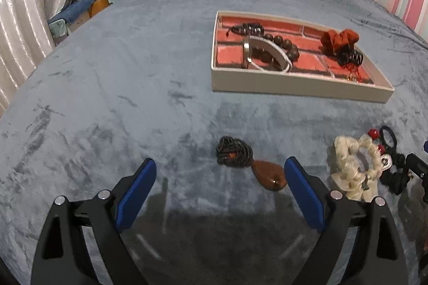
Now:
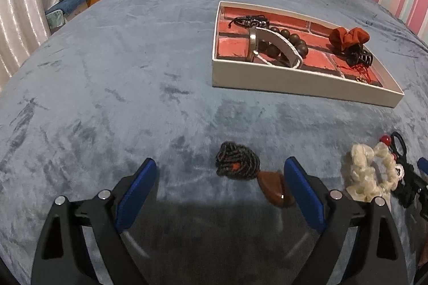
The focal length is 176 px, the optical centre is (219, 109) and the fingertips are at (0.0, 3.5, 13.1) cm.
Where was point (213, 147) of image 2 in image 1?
[214, 141]
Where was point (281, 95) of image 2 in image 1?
[273, 96]
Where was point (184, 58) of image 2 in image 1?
[186, 67]
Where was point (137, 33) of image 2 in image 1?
[142, 44]
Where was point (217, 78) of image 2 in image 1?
[216, 84]
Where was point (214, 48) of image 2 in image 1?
[213, 58]
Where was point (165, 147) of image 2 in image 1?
[174, 142]
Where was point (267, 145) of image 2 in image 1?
[259, 139]
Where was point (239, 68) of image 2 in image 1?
[235, 75]
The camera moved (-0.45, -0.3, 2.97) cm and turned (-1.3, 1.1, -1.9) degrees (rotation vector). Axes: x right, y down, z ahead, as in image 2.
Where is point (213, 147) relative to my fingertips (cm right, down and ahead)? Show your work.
Match in image 1: (214, 141)
Lens distortion: small
Corrected for the turn = (214, 141) rotated by (1.3, -1.1, 1.9) degrees = (210, 137)
Disparity in y = 137 − 147 = -10 px
Pixels from centre = 137 − 109 = 28 px
Depth = (focal length × move down − pixels from centre × move ahead) ÷ disparity = (176 × (-0.3) − 28 × 2.97) ÷ (-10) = (-52.8 − 83.16) ÷ (-10) = -135.96 ÷ (-10) = 13.6 cm
Right of the camera = (x − centre x) × depth ÷ focal length = (213 − 219) × 13.6 ÷ 176 = -0.5 cm
Down from the camera = (y − centre y) × depth ÷ focal length = (147 − 109) × 13.6 ÷ 176 = 2.9 cm
Offset = (right, down, depth) − fingertips = (-0.5, 2.9, 13.6) − (0.0, 3.5, 13.1) = (-0.5, -0.6, 0.5) cm
Would closing now pinch that exact spot? maybe
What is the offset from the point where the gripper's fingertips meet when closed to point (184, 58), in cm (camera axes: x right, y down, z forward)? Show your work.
Match in image 1: (186, 67)
Lens distortion: small
Corrected for the turn = (186, 67) rotated by (1.3, -1.1, 1.9) degrees = (184, 61)
Disparity in y = 61 − 58 = 3 px, too small to triangulate
Depth ≈ 22.1 cm
Right of the camera ≈ -4.6 cm
Down from the camera ≈ -6.6 cm
Offset = (right, down, depth) − fingertips = (-4.6, -6.6, 22.1) − (0.0, 3.5, 13.1) = (-4.6, -10.1, 9.0) cm
Would closing now pinch that exact spot? no
